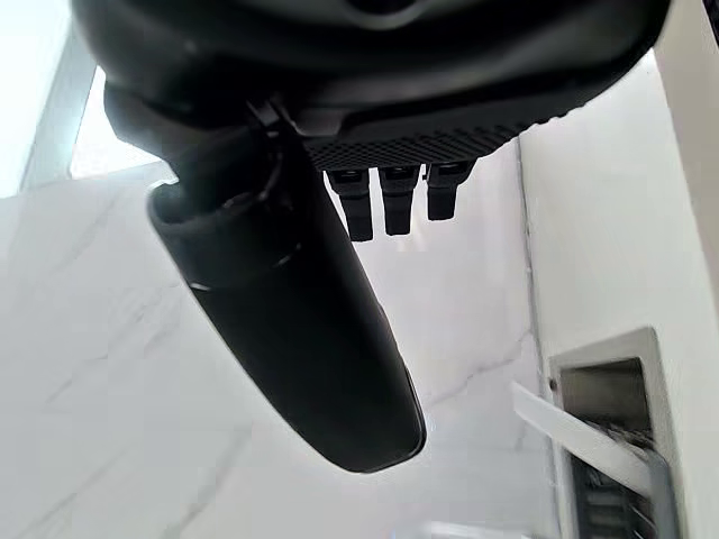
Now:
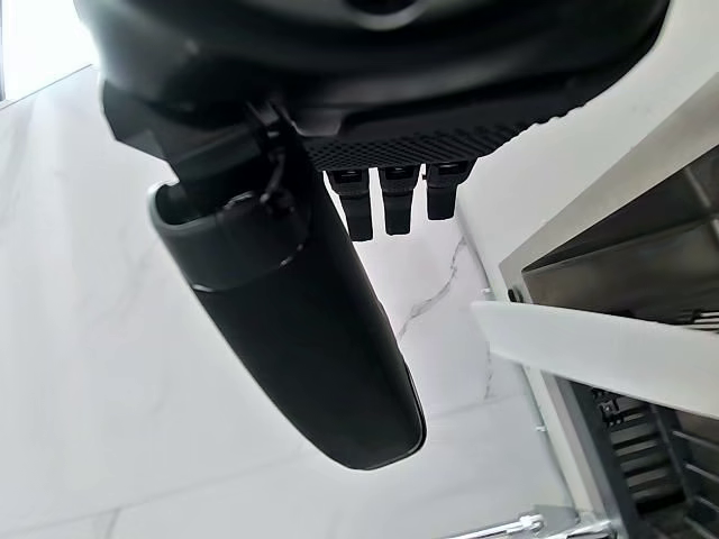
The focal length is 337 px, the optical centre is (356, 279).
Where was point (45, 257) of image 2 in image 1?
hidden
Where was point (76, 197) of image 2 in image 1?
hidden
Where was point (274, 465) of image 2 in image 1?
hidden
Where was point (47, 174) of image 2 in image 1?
hidden
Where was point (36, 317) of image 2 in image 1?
hidden
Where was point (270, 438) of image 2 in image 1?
hidden
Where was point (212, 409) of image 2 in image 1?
hidden
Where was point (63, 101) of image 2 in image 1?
hidden
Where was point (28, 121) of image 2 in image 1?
hidden
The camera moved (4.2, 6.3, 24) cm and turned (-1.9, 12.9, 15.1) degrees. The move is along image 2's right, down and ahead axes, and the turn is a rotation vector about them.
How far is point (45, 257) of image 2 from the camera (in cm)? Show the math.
Match in image 1: hidden, so can't triangulate
Depth ≈ 64.8 cm
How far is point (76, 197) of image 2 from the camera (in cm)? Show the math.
Match in image 1: hidden, so can't triangulate
Depth ≈ 65.7 cm
